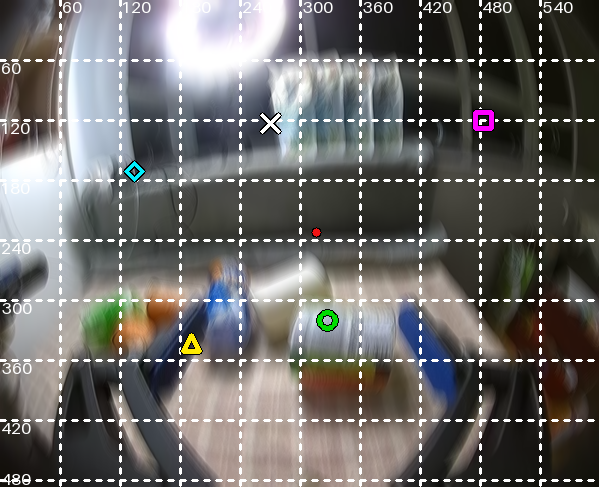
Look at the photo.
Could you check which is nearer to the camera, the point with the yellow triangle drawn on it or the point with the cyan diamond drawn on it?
The point with the yellow triangle drawn on it.
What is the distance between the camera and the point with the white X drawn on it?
Roughly 1073 mm.
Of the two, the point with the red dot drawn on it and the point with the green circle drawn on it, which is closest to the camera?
The point with the green circle drawn on it.
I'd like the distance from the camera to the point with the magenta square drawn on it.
Roughly 949 mm.
